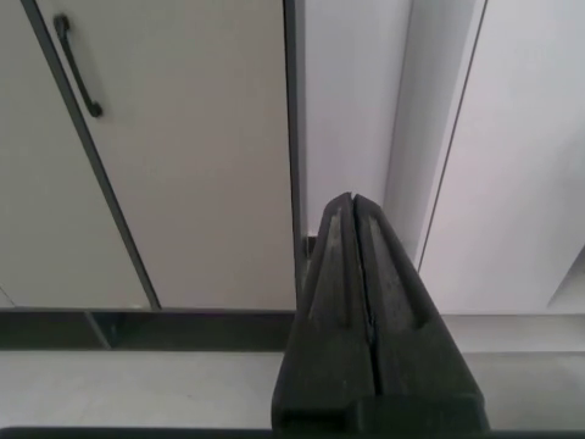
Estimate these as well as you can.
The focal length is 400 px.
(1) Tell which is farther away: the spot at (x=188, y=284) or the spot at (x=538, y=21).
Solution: spot at (x=188, y=284)
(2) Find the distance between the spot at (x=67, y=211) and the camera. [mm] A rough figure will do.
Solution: 539
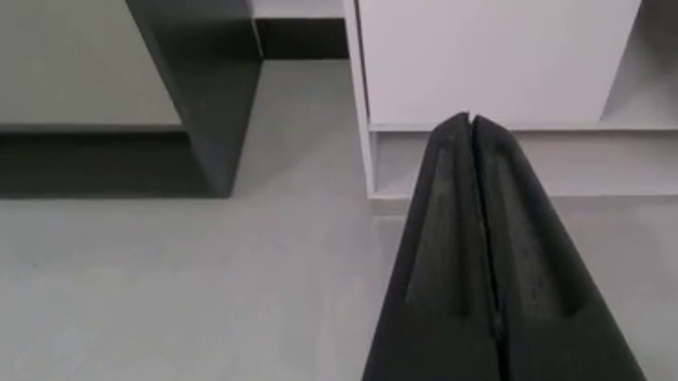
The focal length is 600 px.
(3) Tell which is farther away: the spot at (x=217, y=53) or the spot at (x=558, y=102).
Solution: spot at (x=217, y=53)
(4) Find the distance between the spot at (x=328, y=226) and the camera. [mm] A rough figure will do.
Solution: 670
